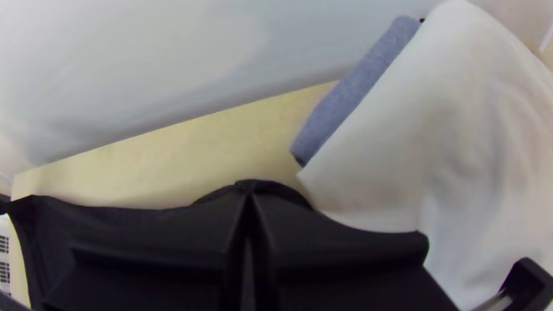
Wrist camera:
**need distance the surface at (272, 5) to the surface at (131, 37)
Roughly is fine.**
17 cm

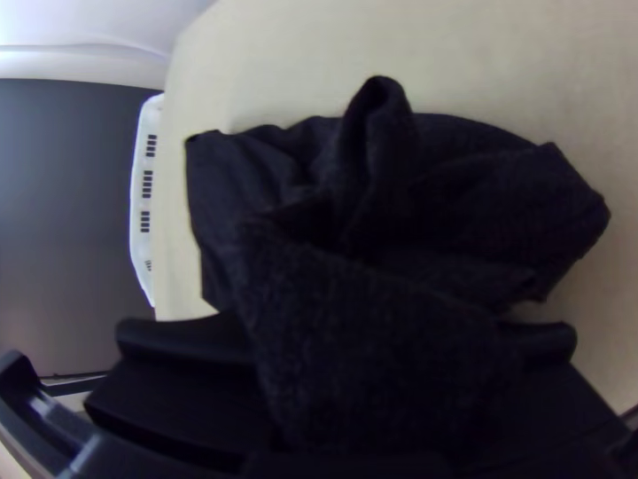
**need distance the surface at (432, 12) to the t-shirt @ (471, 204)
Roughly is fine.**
12 cm

